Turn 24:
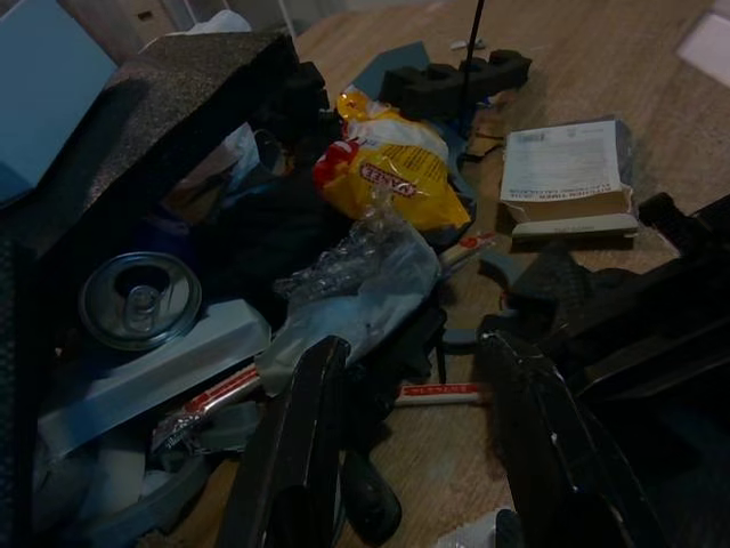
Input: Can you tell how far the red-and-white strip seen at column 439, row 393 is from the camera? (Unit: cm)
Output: 23.0 centimetres
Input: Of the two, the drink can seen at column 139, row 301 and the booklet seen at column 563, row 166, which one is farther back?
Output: the booklet
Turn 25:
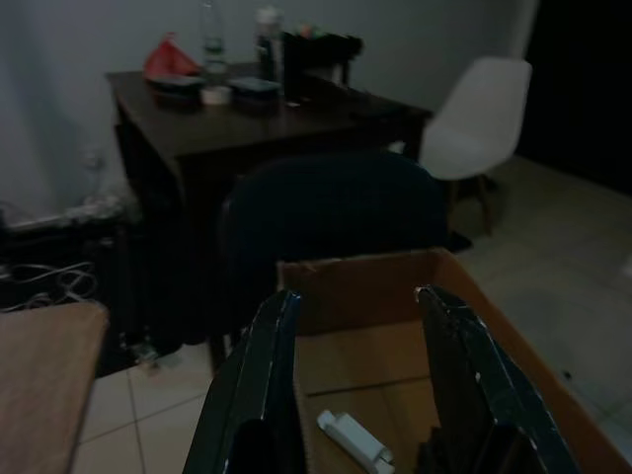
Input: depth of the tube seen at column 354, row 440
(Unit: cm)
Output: 56.8 centimetres
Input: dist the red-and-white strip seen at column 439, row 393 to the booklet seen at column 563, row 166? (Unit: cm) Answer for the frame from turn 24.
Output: 16.3 centimetres
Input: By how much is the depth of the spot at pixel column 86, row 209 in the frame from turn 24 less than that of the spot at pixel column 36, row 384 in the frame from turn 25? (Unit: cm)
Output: 12.9 centimetres
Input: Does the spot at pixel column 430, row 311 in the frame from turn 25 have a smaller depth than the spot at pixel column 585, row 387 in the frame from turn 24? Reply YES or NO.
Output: YES
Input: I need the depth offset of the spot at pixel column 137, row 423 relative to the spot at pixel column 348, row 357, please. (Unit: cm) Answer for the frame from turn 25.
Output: 34.3 centimetres
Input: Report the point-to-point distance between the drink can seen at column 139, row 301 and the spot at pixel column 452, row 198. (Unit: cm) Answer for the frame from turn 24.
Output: 15.9 centimetres
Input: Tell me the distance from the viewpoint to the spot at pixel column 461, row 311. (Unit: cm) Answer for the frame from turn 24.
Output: 26.4 centimetres
